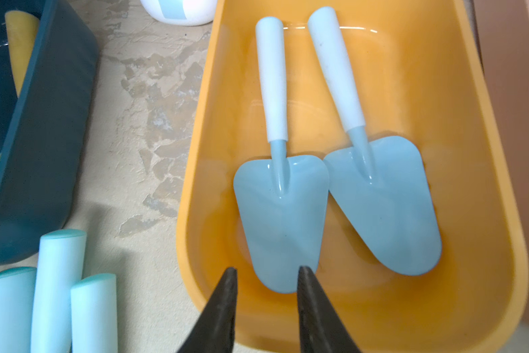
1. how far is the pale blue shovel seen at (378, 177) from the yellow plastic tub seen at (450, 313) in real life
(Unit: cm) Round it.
8 cm
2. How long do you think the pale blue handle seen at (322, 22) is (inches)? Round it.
4 in
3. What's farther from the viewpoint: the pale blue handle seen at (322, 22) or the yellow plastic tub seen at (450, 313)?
the pale blue handle
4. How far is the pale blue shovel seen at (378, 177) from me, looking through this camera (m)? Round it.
0.17 m
